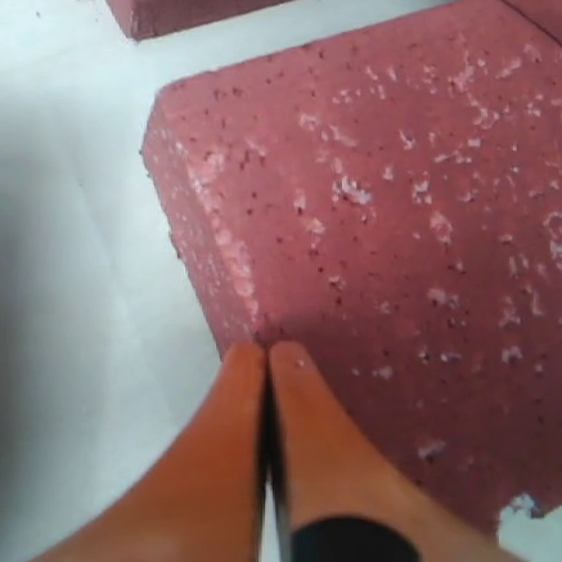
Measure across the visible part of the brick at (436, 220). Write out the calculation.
Actual size: about 10.8 cm
Edge pixels: (379, 25), (517, 495)
Size in the image = sqrt((517 - 379)^2 + (495 - 25)^2) = 490 px
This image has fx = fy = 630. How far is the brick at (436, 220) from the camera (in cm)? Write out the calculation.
Distance from the camera = focal length * actual size / size in the image = 630 * 10.8 / 490 = 13.9 cm
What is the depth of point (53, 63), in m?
0.179
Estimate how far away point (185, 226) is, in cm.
15.5
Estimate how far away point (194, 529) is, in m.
0.063
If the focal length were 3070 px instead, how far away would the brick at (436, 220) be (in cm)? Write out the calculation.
Distance from the camera = focal length * actual size / size in the image = 3070 * 10.8 / 490 = 67.7 cm
